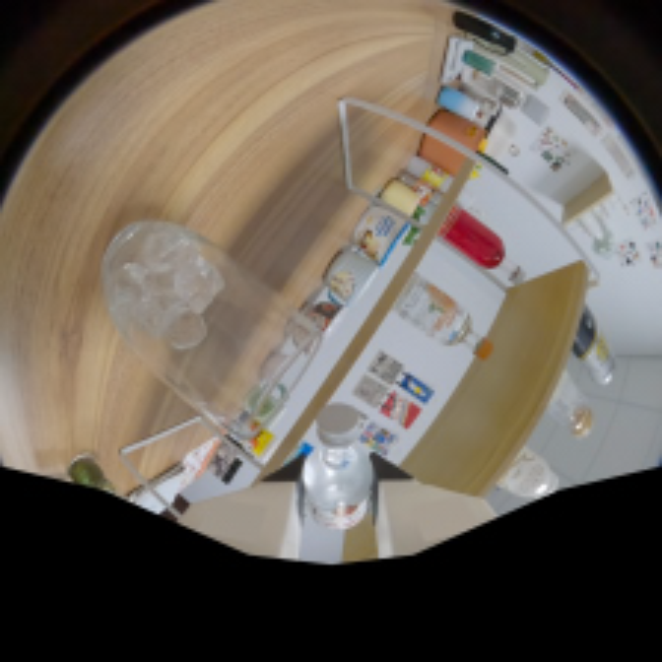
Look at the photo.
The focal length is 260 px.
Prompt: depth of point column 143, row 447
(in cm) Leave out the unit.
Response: 25.4

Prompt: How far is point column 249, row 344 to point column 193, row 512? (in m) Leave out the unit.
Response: 0.066

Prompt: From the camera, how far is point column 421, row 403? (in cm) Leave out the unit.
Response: 193.8

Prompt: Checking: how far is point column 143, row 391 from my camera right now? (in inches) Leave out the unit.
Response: 8.4

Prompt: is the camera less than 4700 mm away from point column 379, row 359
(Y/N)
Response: Y

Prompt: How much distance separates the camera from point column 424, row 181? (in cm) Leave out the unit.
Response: 58.4

